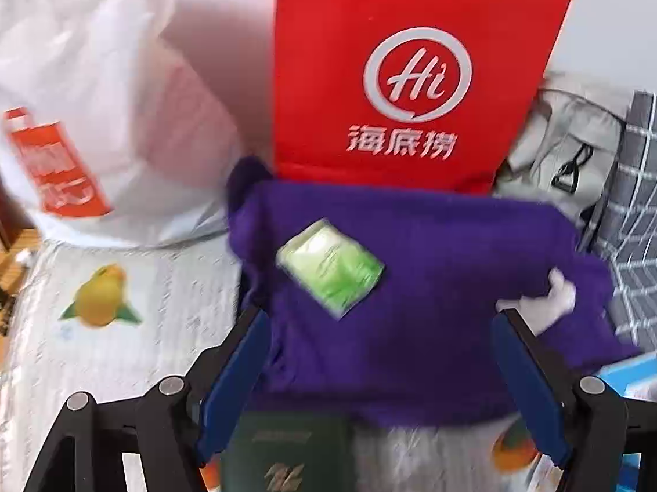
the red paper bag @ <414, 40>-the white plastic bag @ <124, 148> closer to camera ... the white plastic bag
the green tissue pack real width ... 0.075 m
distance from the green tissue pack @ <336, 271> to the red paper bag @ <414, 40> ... 0.190 m
